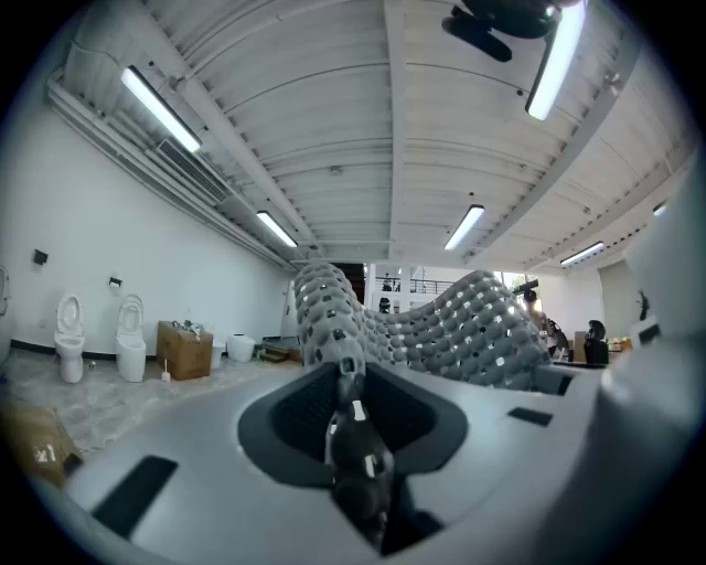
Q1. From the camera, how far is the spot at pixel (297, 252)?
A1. I'd estimate 4142 mm.

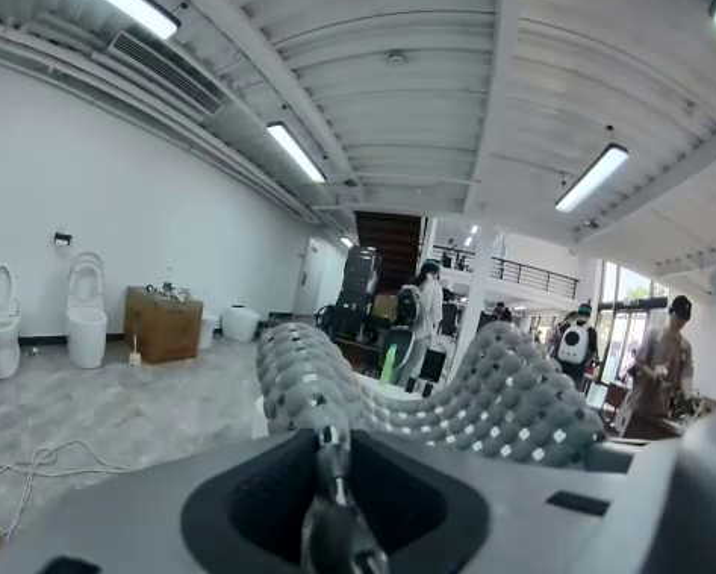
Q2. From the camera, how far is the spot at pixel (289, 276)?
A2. I'd estimate 4982 mm.

